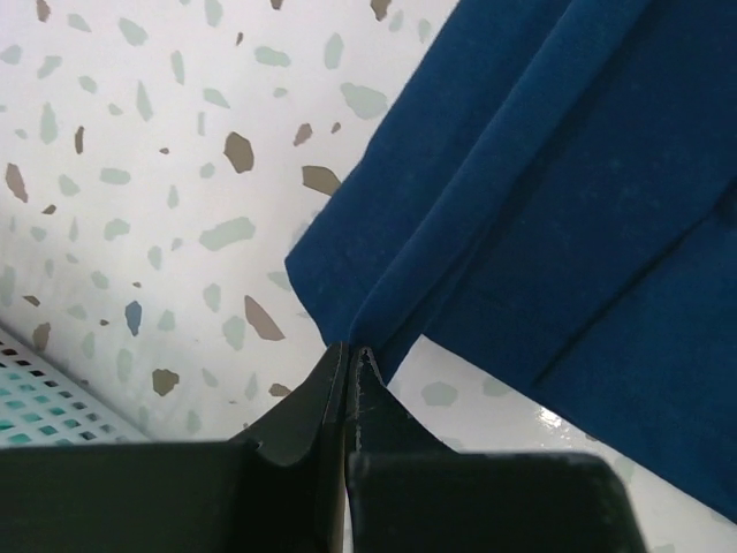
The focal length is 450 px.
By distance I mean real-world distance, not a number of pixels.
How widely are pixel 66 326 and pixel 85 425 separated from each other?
66 millimetres

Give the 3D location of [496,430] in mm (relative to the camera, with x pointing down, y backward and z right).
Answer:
(65, -195, 53)

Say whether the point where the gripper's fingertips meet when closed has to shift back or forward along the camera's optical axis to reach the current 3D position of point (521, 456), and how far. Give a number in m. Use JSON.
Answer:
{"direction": "back", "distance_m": 0.115}

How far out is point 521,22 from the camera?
0.523 feet

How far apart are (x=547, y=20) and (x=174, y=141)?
0.171 m

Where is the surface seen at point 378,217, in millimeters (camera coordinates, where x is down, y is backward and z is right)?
(-25, -179, 1)

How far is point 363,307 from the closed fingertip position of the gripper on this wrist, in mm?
21

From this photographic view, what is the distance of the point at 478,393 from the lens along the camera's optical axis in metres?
0.195

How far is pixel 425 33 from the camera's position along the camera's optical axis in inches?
6.91

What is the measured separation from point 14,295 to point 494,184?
0.930 feet

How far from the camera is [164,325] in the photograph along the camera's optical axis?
0.237 meters

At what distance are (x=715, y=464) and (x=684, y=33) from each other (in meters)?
0.154

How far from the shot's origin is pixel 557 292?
0.545 feet

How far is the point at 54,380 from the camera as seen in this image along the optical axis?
0.244m

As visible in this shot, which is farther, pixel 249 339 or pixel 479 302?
pixel 249 339

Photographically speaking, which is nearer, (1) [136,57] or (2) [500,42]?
(2) [500,42]

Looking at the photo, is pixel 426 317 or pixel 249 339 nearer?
pixel 426 317

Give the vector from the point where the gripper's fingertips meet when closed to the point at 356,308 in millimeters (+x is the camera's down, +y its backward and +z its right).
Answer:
(-13, -33, 0)

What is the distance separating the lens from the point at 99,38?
219 mm

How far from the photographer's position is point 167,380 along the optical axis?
24.3cm

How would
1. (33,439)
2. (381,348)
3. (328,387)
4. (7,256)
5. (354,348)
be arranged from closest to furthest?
(328,387) < (354,348) < (381,348) < (33,439) < (7,256)

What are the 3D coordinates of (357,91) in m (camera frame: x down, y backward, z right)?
(-0.079, -0.187, -0.008)

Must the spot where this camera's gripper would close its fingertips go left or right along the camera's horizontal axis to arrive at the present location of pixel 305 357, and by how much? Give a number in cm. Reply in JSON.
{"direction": "left", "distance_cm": 2.6}

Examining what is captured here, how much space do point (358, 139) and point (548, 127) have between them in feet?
0.251

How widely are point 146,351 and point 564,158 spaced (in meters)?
0.226

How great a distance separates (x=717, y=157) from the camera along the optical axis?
0.150 meters

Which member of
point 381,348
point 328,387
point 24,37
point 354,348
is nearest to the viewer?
point 328,387
